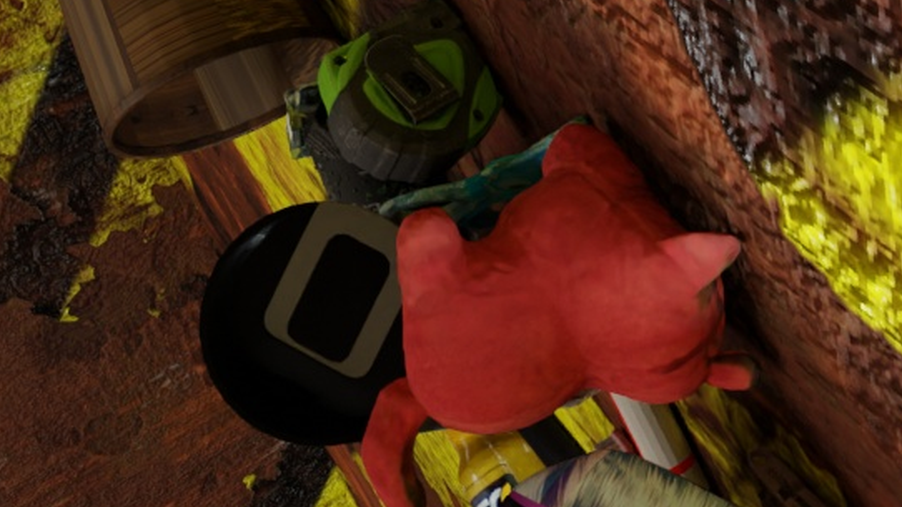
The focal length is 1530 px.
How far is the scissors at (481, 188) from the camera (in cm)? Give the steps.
Opposite edges: (377, 209), (554, 138)
Actual span across the view ≈ 7.0 cm
Apparent span = √((554 - 377)² + (209 - 138)²) = 191 px
Depth = focal length × actual span / apparent span = 1530 × 7.0 / 191 = 56.1 cm
